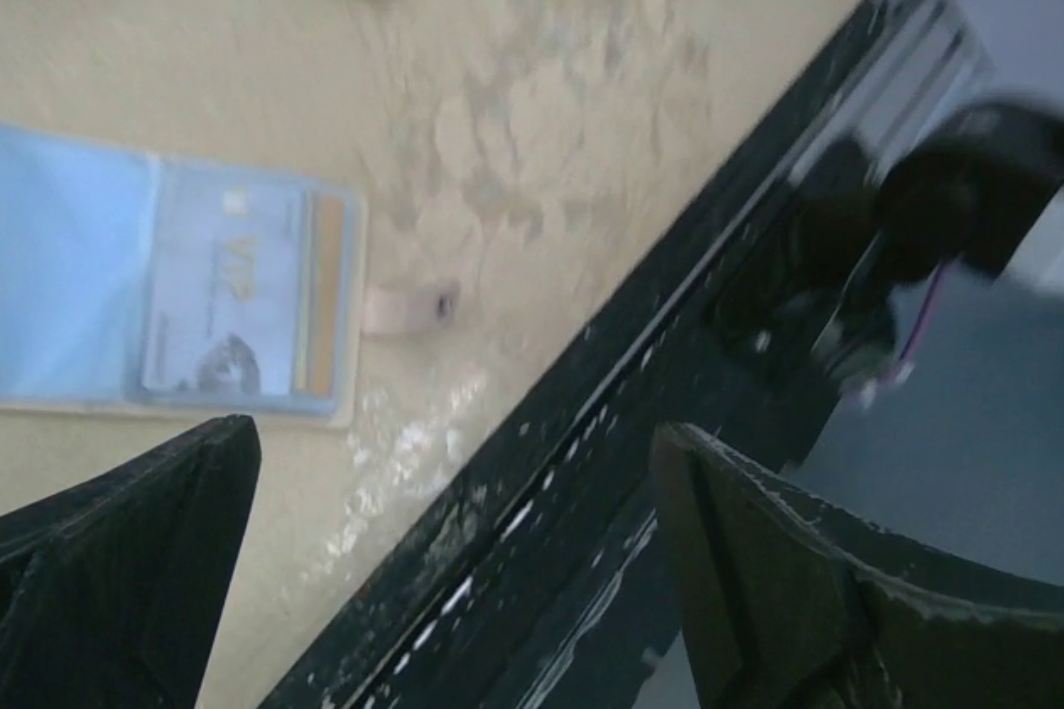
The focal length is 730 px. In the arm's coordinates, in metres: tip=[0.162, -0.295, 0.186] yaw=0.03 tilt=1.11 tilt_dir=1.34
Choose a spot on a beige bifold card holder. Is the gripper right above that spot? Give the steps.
Beige bifold card holder: pixel (139, 284)
Where the gripper would land: (277, 450)
Error right in the image ≈ -0.058 m
Error up in the image ≈ 0.061 m
Image right, in the arm's axes = (cos(yaw), sin(yaw)) = (cos(0.03), sin(0.03)) = (1.000, 0.030)
Image up, in the arm's axes = (-sin(yaw), cos(yaw)) = (-0.030, 1.000)
Move = error right × image right + error up × image up = -0.058 × (1.000, 0.030) + 0.061 × (-0.030, 1.000) = (-0.060, 0.059) m
Target = tip + move = (0.162, -0.295) + (-0.060, 0.059) = (0.102, -0.236) m
Distance to move = √((-0.060)² + 0.059²) = 0.084 m
Lined up (within 0.02 m)? 0.084 ≥ 0.02, so no
